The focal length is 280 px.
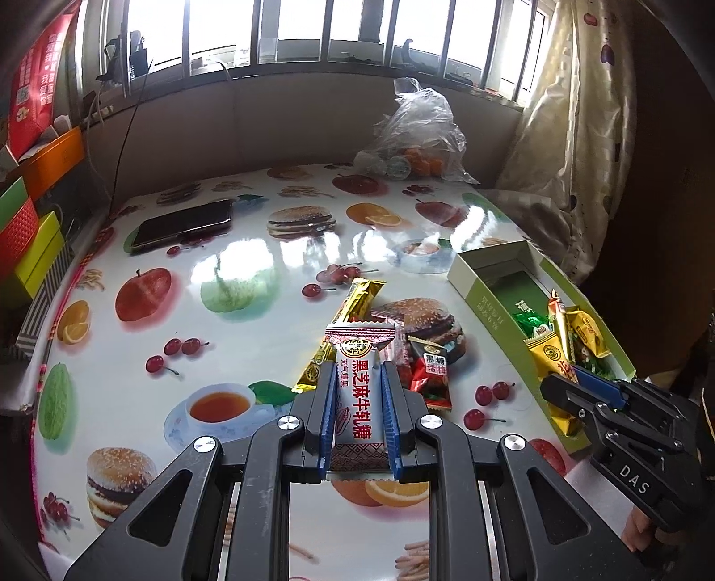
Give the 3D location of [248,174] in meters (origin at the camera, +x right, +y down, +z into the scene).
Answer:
(-0.208, -0.244, 0.466)

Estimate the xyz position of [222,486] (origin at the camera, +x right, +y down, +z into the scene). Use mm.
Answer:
(-38, 53, 58)

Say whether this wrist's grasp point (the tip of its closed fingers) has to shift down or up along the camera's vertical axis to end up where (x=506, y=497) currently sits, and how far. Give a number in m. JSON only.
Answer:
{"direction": "down", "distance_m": 0.016}

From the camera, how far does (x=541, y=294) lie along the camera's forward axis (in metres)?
0.308

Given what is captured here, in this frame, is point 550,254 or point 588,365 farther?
point 550,254

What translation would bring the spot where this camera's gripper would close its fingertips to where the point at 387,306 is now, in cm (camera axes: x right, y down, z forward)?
(3.2, -2.8, 14.3)

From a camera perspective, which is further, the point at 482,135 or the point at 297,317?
the point at 482,135

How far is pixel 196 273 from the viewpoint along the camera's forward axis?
279mm

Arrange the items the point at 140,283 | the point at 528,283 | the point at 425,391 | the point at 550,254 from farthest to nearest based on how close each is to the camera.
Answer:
the point at 550,254 > the point at 528,283 > the point at 140,283 > the point at 425,391

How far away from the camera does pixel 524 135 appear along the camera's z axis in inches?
22.29

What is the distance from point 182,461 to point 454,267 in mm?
295

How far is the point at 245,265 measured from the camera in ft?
0.965

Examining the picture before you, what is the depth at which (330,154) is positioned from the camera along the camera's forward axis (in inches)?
21.06

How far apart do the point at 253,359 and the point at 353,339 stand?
0.132 meters

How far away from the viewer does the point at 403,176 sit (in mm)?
490

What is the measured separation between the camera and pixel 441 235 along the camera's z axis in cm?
37.2

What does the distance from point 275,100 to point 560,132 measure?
757 millimetres

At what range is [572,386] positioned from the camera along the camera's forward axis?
4.82 inches

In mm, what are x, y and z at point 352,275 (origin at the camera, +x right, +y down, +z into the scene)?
(-4, -26, 297)

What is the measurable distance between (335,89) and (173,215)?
396mm

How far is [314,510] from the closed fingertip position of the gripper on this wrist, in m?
0.113

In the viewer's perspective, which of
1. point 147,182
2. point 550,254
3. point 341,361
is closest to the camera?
point 341,361

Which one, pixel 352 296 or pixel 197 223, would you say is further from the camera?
pixel 197 223

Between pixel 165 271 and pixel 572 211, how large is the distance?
0.838 metres

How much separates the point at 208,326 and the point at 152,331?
67 mm

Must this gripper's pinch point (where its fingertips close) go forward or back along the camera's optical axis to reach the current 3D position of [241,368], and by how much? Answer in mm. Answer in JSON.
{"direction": "forward", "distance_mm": 82}

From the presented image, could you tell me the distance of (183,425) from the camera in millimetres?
170
